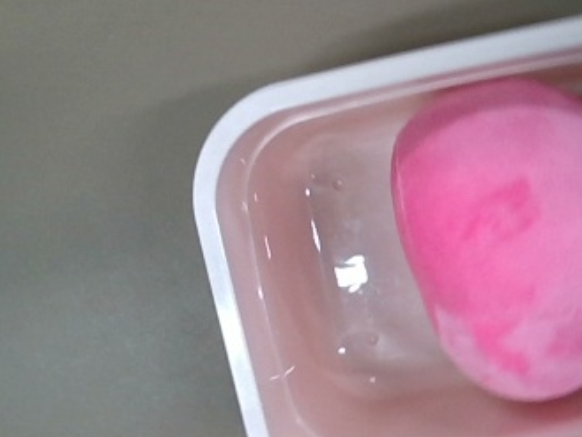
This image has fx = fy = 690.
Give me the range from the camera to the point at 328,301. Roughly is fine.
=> 49 centimetres
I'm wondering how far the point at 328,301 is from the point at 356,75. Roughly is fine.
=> 20 centimetres
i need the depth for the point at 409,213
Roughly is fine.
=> 39 centimetres
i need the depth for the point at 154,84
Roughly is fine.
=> 50 centimetres
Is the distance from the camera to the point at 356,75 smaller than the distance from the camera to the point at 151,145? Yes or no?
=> yes
